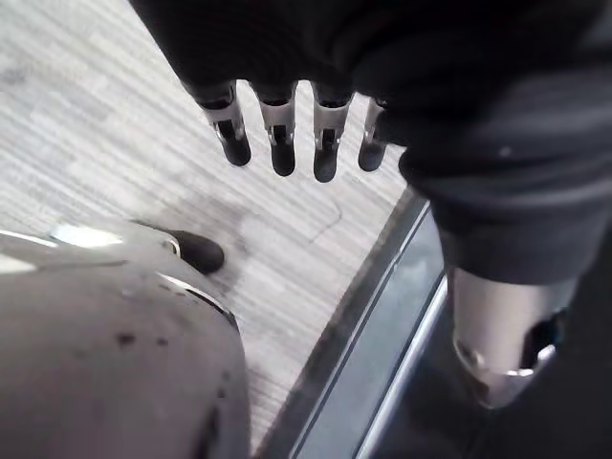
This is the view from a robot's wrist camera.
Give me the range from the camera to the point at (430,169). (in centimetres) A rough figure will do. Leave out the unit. 7
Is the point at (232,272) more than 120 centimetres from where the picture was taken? no
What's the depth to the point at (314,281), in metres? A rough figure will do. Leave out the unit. 0.58
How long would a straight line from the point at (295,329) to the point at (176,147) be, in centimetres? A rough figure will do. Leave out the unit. 41
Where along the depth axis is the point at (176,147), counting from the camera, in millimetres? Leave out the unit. 523
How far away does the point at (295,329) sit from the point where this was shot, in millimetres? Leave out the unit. 573
